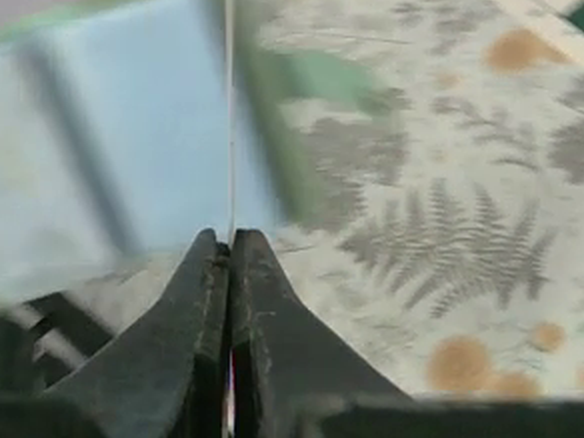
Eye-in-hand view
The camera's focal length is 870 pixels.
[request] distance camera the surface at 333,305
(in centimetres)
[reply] about 61 cm
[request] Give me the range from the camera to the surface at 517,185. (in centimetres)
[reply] about 57 cm
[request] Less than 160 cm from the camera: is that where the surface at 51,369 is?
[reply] yes
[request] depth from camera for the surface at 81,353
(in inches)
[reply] about 29 in
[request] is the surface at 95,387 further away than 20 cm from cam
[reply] no
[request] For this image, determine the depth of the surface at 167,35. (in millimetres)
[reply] about 279 mm
